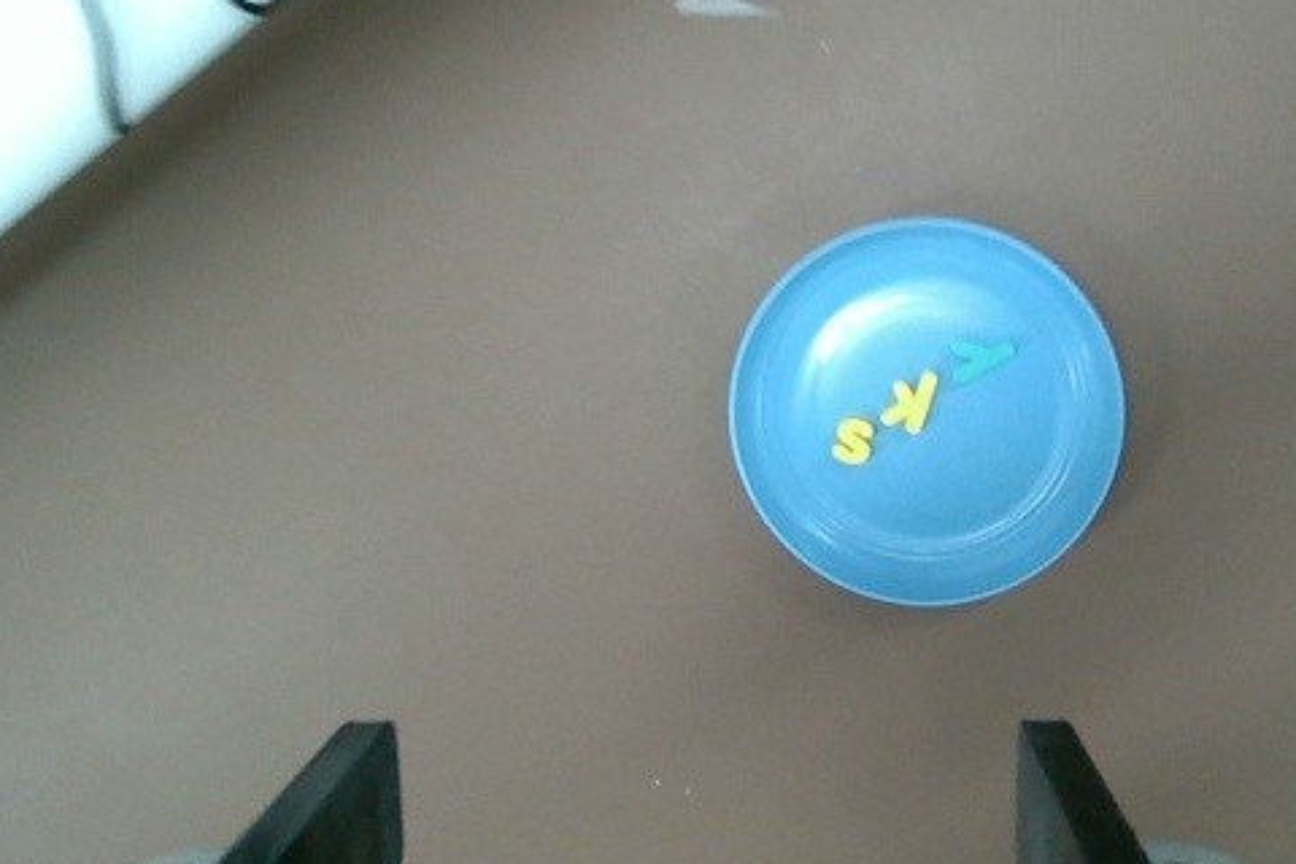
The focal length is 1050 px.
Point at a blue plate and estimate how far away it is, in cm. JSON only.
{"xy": [927, 379], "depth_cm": 53.9}
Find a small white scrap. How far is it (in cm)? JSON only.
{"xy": [689, 1], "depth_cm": 54.5}
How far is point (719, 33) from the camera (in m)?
0.544
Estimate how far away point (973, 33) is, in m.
0.528
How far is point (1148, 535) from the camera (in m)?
0.540
